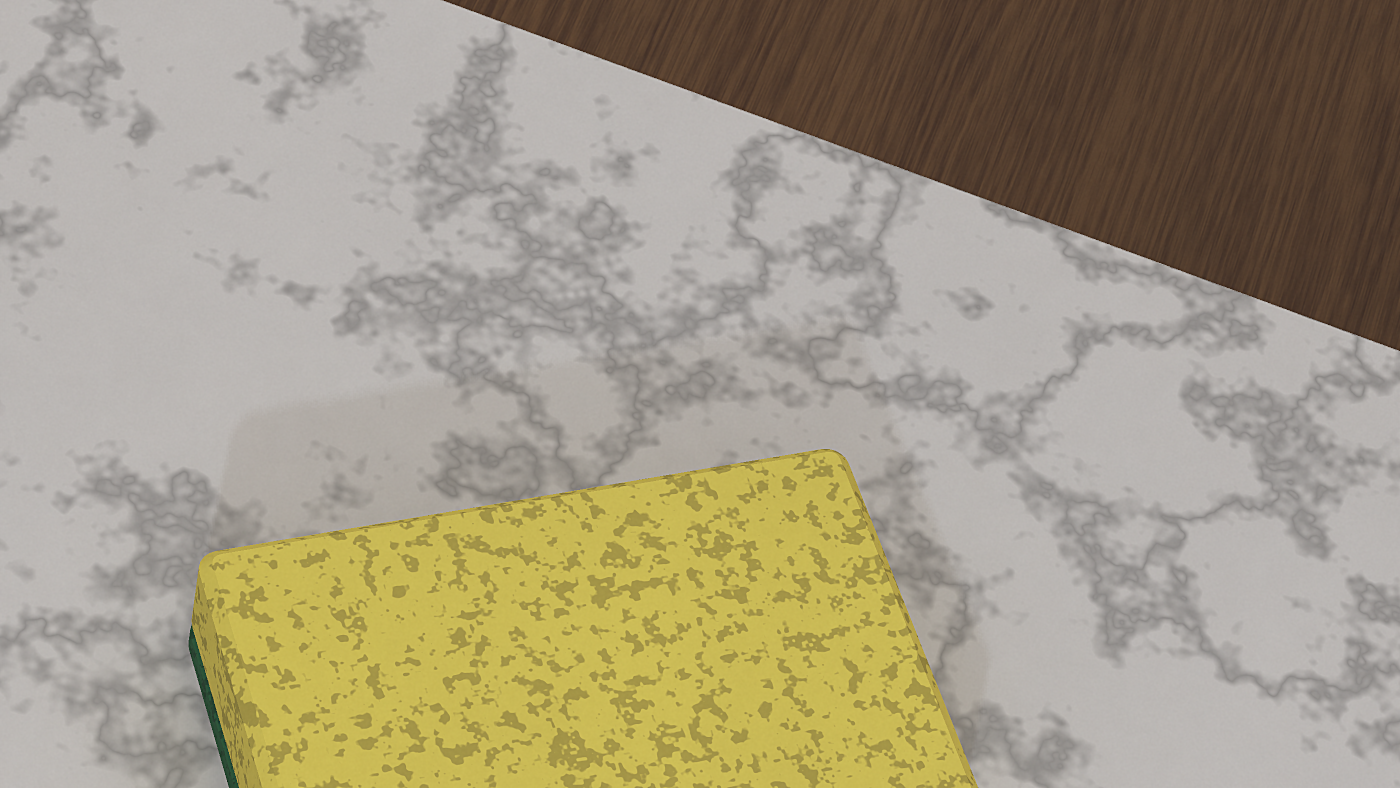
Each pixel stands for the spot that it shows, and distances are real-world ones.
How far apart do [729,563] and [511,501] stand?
3.7 centimetres

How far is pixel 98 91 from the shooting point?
2.462 ft

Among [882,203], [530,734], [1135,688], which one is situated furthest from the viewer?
[882,203]

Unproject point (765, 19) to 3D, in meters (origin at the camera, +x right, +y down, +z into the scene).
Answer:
(0.028, -0.161, 1.802)

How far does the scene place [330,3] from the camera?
0.772 m

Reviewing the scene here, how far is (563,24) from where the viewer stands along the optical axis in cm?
178.1

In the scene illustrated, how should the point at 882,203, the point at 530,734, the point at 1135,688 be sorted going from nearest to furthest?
the point at 530,734
the point at 1135,688
the point at 882,203

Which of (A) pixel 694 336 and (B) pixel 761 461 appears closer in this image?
(B) pixel 761 461

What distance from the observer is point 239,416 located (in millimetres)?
714

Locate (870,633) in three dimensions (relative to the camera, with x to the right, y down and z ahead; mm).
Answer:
(28, 39, 679)

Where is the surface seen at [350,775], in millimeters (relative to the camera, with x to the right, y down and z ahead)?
(-54, 59, 647)

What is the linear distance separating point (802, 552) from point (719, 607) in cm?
1.9

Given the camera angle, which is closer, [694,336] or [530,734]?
[530,734]

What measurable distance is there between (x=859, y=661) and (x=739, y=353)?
0.084 m

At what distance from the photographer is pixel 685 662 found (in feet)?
2.196

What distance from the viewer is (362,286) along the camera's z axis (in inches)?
28.93

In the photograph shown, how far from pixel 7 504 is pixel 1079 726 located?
0.601 ft

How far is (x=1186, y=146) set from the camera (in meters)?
1.801

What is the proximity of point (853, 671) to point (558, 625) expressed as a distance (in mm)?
48

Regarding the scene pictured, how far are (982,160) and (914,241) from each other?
1.020 metres

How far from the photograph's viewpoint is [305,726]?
65.0cm

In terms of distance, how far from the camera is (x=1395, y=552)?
29.11 inches

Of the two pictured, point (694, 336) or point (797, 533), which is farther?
point (694, 336)
